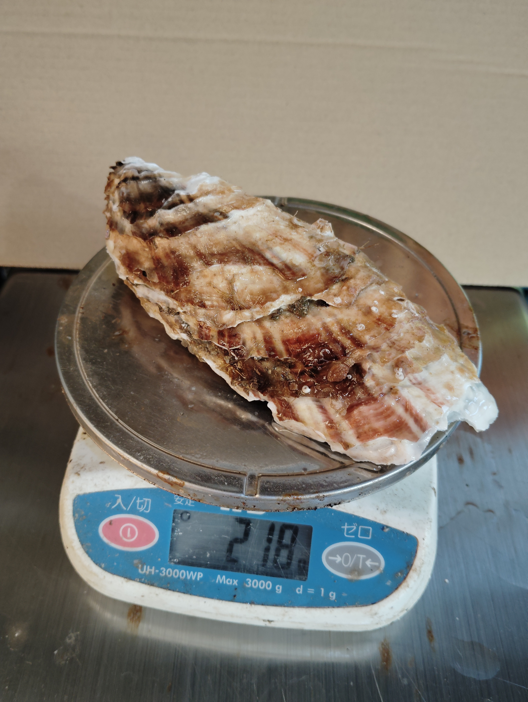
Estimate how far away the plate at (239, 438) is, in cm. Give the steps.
Endpoints: (55, 353), (479, 353)
Real size ≈ 17.5 cm
Size in the image = 479 − 55 = 424 px
Focal length ≈ 590 px
Distance from the camera = focal length × real size ÷ size in the image = 590 × 17.5 ÷ 424 = 24.4 cm
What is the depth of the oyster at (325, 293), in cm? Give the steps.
Endpoints: (115, 163), (436, 433)
Real size ≈ 15.8 cm
Size in the image = √((436 − 115)² + (433 − 163)²) = 419 px
Distance from the camera = focal length × real size ÷ size in the image = 590 × 15.8 ÷ 419 = 22.2 cm
